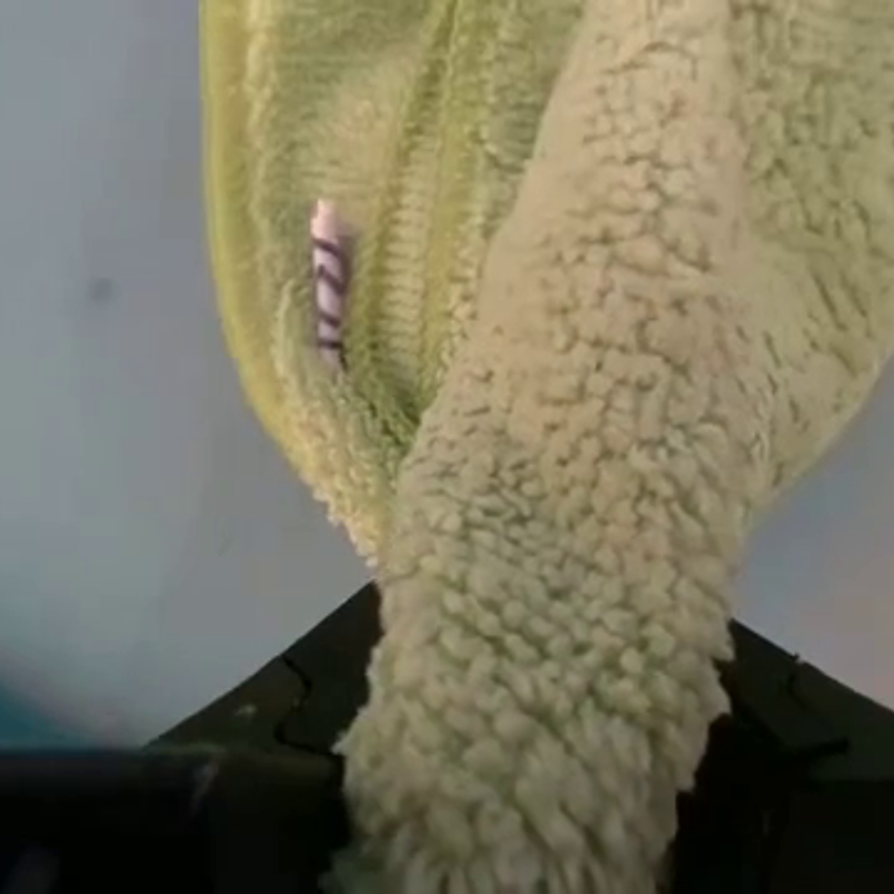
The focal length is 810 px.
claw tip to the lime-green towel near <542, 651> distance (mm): 47
